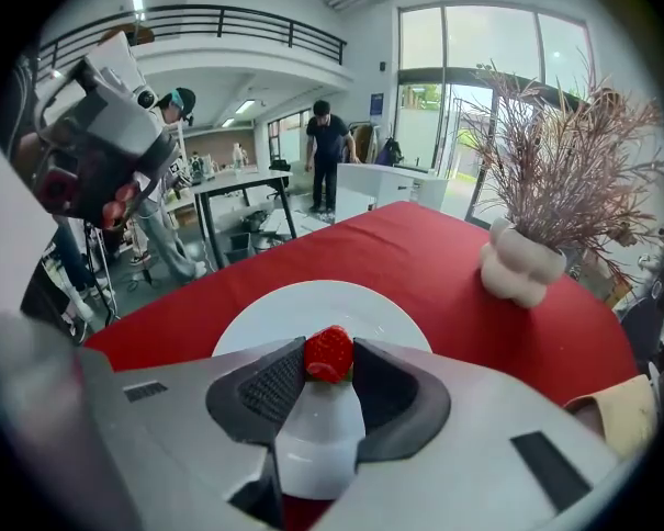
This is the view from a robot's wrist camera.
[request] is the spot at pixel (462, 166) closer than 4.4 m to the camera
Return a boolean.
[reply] True
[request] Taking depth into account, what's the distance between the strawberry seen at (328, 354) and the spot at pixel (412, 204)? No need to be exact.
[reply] About 0.43 m.
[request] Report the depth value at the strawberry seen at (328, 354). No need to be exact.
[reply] About 0.10 m.
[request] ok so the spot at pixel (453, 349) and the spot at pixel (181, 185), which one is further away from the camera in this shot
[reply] The spot at pixel (181, 185).
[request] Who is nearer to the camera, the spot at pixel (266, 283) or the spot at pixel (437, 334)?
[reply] The spot at pixel (437, 334).
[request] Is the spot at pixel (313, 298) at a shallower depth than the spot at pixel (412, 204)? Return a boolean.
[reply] True
